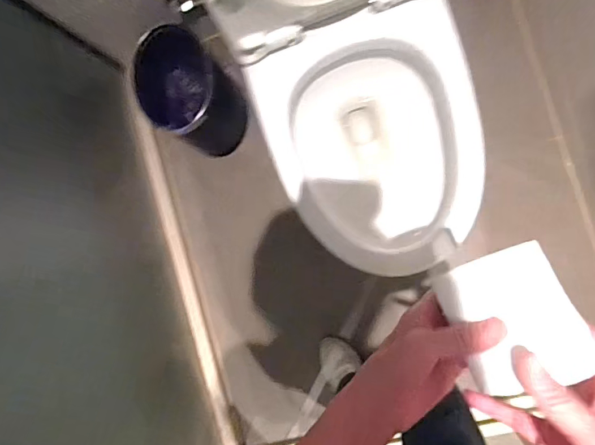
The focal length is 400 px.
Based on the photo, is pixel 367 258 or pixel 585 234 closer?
pixel 367 258

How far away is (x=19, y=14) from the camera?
32.46 inches

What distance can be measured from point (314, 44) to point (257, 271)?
665 millimetres

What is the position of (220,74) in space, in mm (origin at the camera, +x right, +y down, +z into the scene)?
(-211, -405, 1093)

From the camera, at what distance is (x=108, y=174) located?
1016 millimetres

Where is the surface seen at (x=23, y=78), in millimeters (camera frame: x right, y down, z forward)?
(-574, -301, 837)

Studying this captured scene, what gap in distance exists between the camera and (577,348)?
0.980 ft

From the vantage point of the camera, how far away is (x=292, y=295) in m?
1.208

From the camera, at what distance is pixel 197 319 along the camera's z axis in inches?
44.29

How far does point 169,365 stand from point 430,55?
90.0 centimetres

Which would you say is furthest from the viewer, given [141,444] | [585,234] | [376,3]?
[585,234]

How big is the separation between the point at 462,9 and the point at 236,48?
2.448ft

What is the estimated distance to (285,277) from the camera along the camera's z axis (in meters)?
1.202

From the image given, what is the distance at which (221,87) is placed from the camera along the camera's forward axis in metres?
1.112

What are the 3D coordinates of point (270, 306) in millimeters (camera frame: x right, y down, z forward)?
(-82, 250, 1192)

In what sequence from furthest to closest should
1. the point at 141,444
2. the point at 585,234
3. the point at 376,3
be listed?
the point at 585,234, the point at 141,444, the point at 376,3

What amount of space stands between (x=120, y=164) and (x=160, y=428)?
26.14 inches

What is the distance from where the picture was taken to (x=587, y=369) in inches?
11.32

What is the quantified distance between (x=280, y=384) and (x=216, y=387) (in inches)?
7.35

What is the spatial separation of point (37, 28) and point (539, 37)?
1.154 meters

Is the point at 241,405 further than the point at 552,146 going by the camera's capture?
Yes

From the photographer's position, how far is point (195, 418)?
109.4 cm

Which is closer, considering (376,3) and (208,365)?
(376,3)
